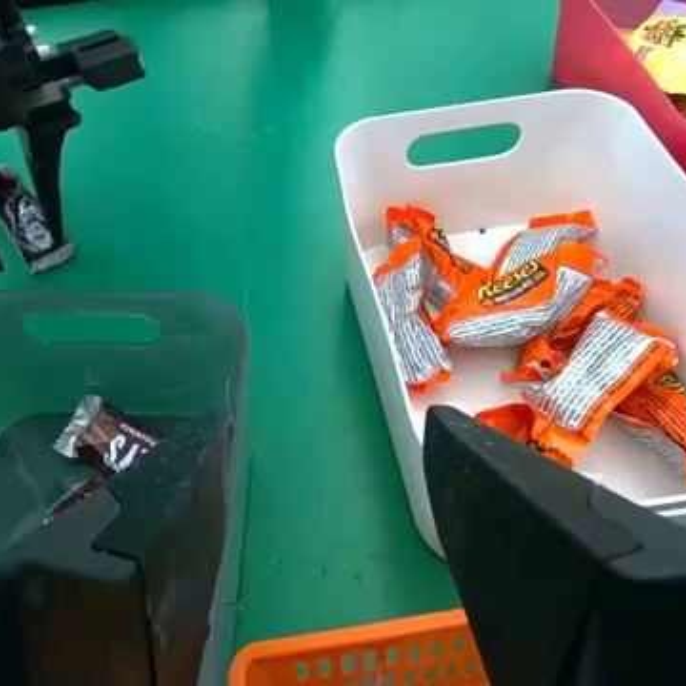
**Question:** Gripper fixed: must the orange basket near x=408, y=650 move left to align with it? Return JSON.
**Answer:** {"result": true}

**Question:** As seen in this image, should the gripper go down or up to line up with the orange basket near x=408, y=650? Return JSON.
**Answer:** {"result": "down"}

